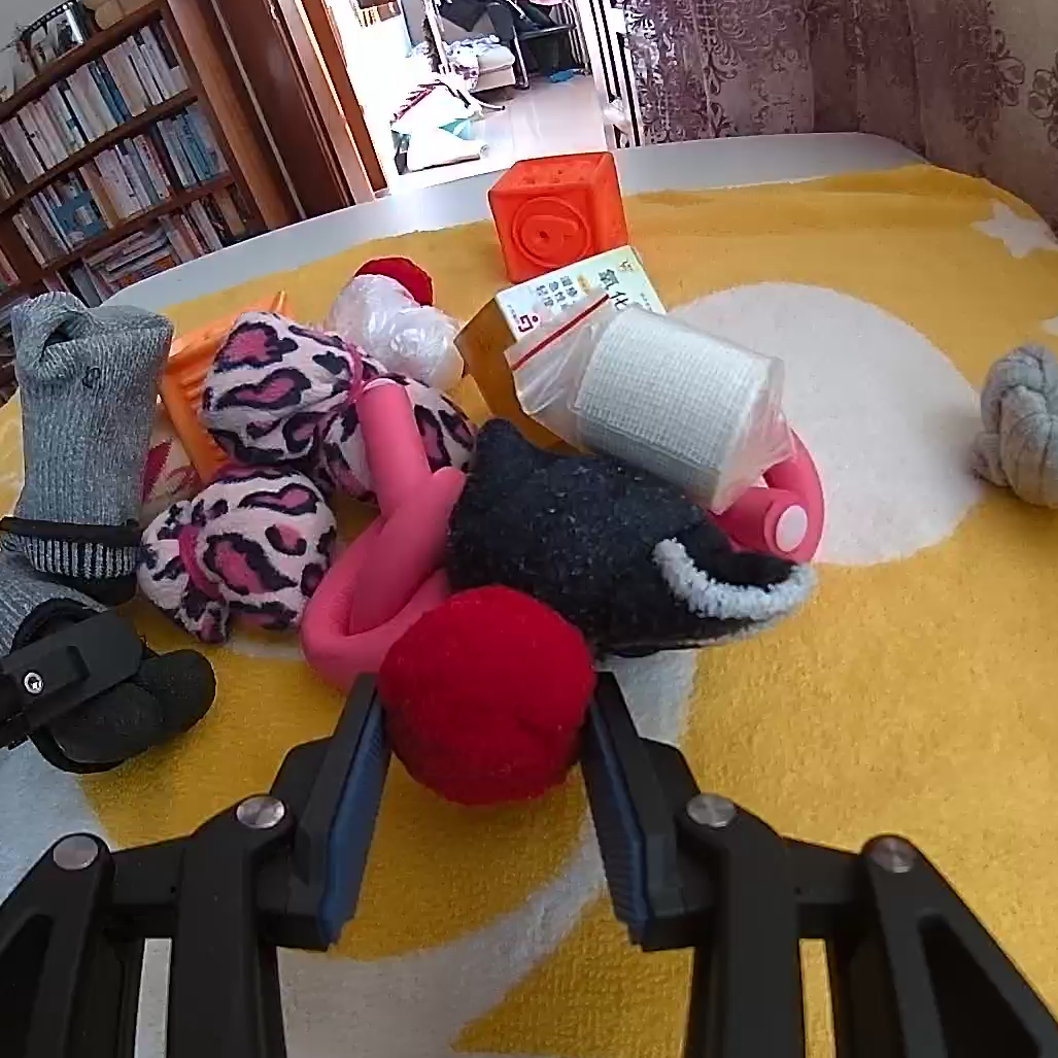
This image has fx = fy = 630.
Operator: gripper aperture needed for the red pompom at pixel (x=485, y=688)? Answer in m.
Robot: 0.037
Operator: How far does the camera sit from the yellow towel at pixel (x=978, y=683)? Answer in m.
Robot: 0.116
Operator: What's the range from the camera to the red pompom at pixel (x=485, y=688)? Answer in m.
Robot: 0.102
